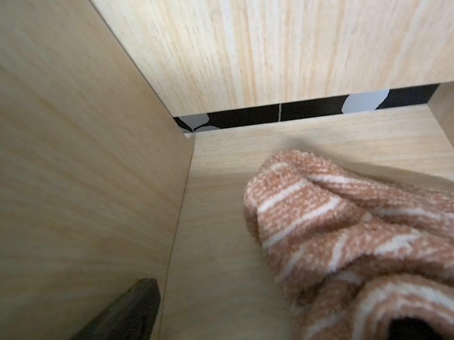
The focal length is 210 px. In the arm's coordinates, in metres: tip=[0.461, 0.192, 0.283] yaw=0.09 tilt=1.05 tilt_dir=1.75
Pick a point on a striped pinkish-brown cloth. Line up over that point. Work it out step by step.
Striped pinkish-brown cloth: pixel (335, 258)
Where the gripper would land: (262, 290)
Error right in the image ≈ 0.032 m
Error up in the image ≈ 0.006 m
Image right, in the arm's axes = (cos(yaw), sin(yaw)) = (cos(0.09), sin(0.09)) = (0.996, 0.090)
Image up, in the arm's axes = (-sin(yaw), cos(yaw)) = (-0.090, 0.996)
Move = error right * image right + error up * image up = 0.032 * (0.996, 0.090) + 0.006 * (-0.090, 0.996) = (0.031, 0.009) m
Goal = tip + move = (0.461, 0.192) + (0.031, 0.009) = (0.492, 0.201) m
Length of the move = sqrt(0.031^2 + 0.009^2) = 0.032 m
Lined up before the move (within 0.02 m)? 0.032 >= 0.02, so no
